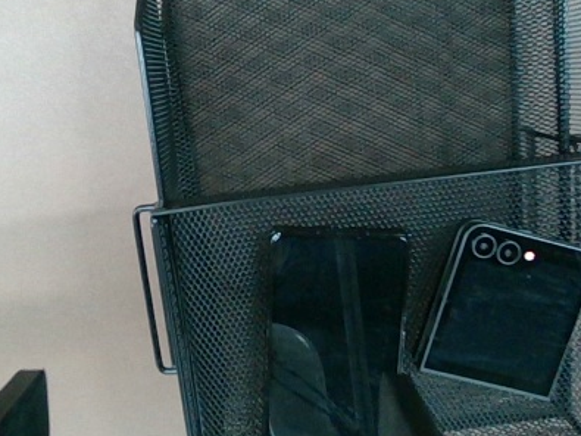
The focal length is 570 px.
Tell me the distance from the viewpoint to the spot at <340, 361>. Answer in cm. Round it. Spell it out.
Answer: Thirty centimetres.
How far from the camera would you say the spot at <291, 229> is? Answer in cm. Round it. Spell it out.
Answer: Twenty-nine centimetres.
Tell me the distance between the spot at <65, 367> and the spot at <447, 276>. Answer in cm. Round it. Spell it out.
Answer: Thirty centimetres.
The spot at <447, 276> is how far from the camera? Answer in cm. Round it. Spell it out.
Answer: Twenty-nine centimetres.
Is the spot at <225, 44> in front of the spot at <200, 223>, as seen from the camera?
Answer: No.
